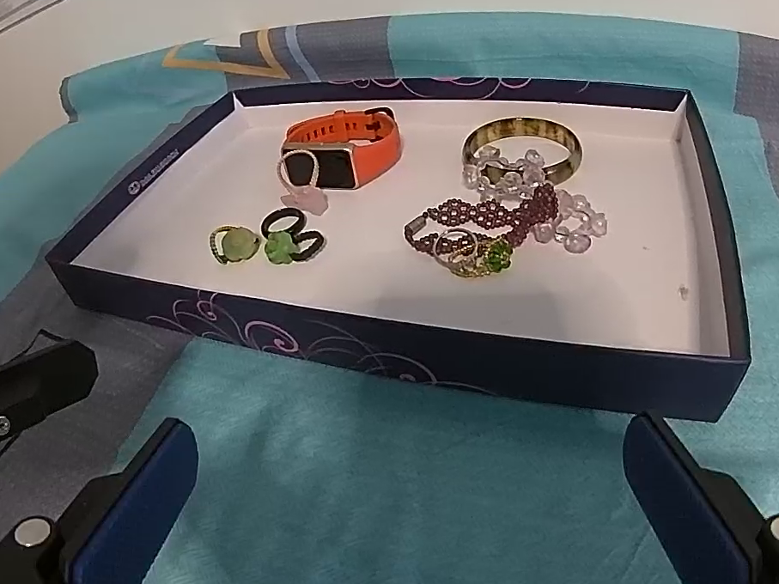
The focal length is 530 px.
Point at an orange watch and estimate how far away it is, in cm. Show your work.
Pixel: (354, 148)
Endpoints: (281, 153), (401, 146)
Span in the image = sqrt((401 - 281)^2 + (153 - 146)^2) = 120 px
Actual span ≈ 6.3 cm
Depth = focal length * actual span / span in the image = 530 * 6.3 / 120 = 27.8 cm
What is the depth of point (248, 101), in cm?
34.4
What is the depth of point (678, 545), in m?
0.079
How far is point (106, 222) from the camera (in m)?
0.254
